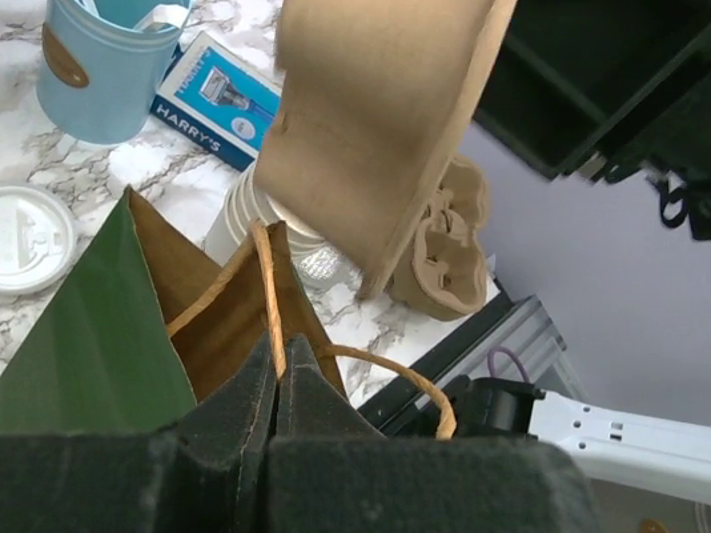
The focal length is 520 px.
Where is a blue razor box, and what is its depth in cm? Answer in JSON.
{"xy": [213, 99], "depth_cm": 56.1}
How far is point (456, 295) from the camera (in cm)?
60.6
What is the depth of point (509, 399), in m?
0.477
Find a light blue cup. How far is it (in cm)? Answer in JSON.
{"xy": [109, 65], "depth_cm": 41.6}
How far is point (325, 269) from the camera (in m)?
0.577
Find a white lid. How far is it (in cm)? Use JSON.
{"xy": [8, 232], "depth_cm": 42.3}
